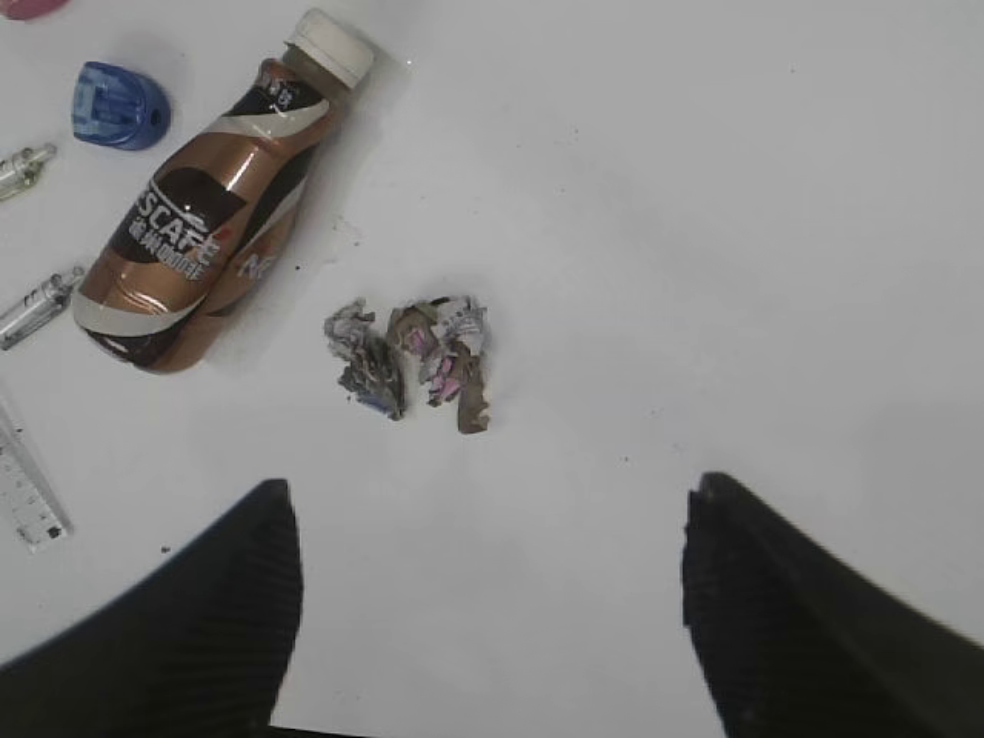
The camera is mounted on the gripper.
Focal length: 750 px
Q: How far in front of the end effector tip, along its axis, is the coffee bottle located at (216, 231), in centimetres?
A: The axial distance from the jaws to the coffee bottle located at (216, 231) is 19.6 centimetres.
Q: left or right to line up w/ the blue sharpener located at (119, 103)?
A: Measured against the claw, the blue sharpener located at (119, 103) lies left.
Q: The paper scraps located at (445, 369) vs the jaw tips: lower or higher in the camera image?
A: The paper scraps located at (445, 369) is higher in the camera image.
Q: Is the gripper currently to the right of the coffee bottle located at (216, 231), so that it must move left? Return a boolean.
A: true
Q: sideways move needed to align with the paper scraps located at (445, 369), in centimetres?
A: Measured left/right from the fingertips, the paper scraps located at (445, 369) sits 1.5 centimetres to the left.
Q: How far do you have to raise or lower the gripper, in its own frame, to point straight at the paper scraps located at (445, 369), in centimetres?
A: In the gripper's frame, the vertical correction needed to align with the paper scraps located at (445, 369) is 7.4 centimetres down.
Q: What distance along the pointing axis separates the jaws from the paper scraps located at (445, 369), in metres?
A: Moving straight along its axis, the tool tip reaches the level of the paper scraps located at (445, 369) after 0.193 metres.
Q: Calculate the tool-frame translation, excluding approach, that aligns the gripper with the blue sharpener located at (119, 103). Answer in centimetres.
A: To center the blue sharpener located at (119, 103) on the tool axis, the gripper moves 16.1 centimetres to the left and 2.8 centimetres up.
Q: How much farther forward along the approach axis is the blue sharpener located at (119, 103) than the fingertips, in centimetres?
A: Only counting the approach direction, the blue sharpener located at (119, 103) is forward of the fingertip plane by 26.1 centimetres.
